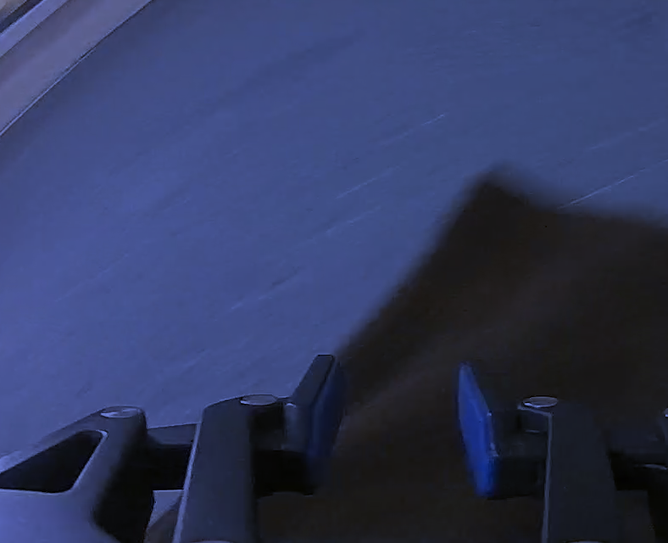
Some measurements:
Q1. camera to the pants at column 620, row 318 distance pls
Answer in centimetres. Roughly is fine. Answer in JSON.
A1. {"value_cm": 21}

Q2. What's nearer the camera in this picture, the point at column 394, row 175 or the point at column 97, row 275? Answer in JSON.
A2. {"value": "point at column 394, row 175"}

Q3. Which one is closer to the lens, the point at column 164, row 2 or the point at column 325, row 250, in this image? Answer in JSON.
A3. {"value": "point at column 325, row 250"}

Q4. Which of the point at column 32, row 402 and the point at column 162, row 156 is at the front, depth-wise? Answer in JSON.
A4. {"value": "point at column 32, row 402"}

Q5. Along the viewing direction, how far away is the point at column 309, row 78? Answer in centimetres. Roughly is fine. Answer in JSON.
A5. {"value_cm": 49}

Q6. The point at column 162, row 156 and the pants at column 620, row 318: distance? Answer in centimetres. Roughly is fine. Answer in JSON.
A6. {"value_cm": 43}

